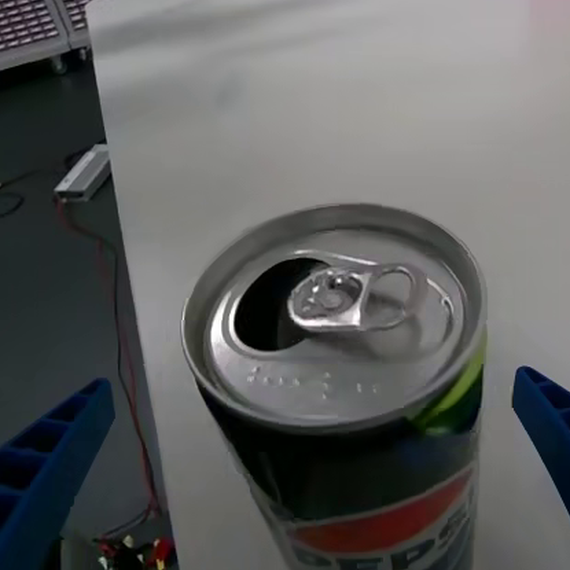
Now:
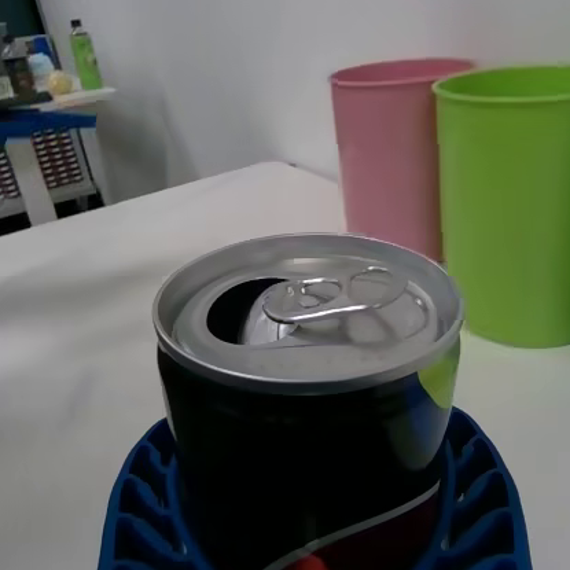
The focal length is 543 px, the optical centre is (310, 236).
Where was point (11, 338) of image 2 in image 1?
[151, 55]
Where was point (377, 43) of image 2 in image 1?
out of view
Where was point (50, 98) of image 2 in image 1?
out of view
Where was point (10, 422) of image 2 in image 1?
[159, 110]
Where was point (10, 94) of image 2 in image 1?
out of view
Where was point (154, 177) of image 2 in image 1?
out of view
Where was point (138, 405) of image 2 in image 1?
[293, 96]
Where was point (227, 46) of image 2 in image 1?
out of view
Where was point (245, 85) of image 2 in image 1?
out of view
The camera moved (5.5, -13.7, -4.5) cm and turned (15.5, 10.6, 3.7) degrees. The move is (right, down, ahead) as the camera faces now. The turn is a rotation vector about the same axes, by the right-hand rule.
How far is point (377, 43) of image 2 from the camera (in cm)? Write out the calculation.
Match in image 1: out of view, so can't triangulate
Estimated depth: about 75.3 cm
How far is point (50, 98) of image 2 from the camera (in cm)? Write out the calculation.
Match in image 1: out of view, so can't triangulate
Estimated depth: about 158.5 cm
